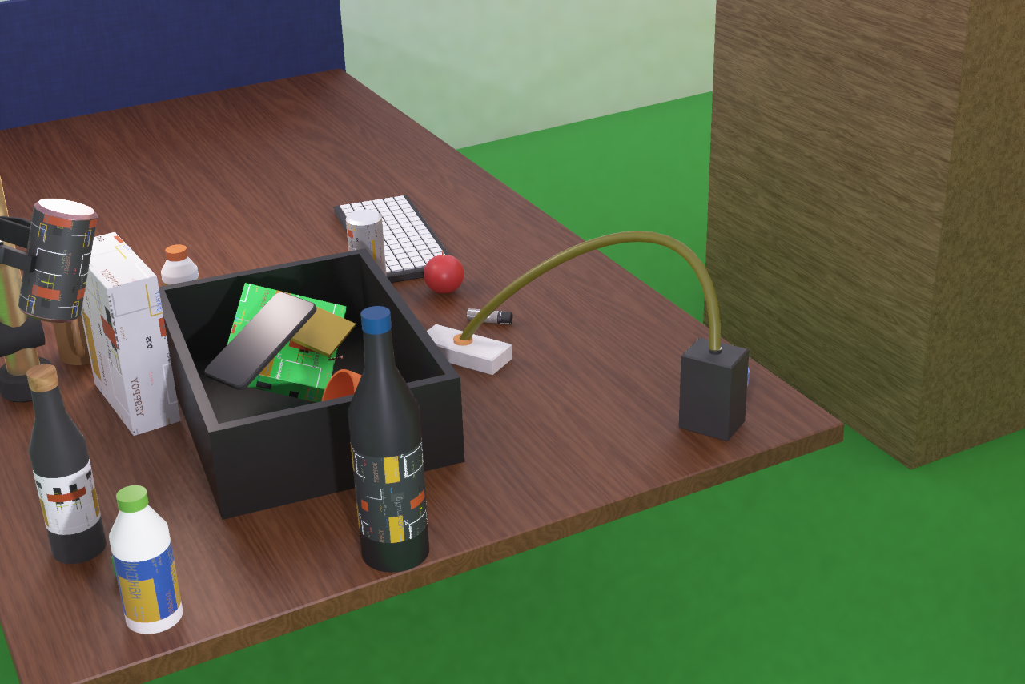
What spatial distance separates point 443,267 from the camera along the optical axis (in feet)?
6.96

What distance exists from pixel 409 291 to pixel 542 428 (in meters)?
0.44

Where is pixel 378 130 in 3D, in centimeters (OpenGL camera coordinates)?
(-26.2, 41.3, -278.5)

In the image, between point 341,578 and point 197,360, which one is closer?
point 341,578

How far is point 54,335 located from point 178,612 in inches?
28.27

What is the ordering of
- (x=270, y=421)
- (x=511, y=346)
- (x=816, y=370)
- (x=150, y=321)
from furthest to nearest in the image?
(x=816, y=370)
(x=511, y=346)
(x=150, y=321)
(x=270, y=421)

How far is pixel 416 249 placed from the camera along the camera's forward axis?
226.3 centimetres

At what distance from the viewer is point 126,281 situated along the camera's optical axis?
5.696 ft

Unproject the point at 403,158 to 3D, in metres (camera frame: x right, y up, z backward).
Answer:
(-0.203, 0.341, -2.650)

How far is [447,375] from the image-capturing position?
1.70 metres

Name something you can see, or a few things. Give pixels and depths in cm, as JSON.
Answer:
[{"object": "phone", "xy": [260, 340], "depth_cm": 179.2}, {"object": "battery", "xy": [493, 318], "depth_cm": 205.4}]

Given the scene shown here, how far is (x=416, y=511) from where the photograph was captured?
1538 millimetres

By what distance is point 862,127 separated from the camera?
2807 mm

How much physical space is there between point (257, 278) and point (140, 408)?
26.0cm

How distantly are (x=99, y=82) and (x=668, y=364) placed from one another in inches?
60.37

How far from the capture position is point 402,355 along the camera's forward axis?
6.179 ft

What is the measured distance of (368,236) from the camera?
6.808 ft

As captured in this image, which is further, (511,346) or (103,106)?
(103,106)
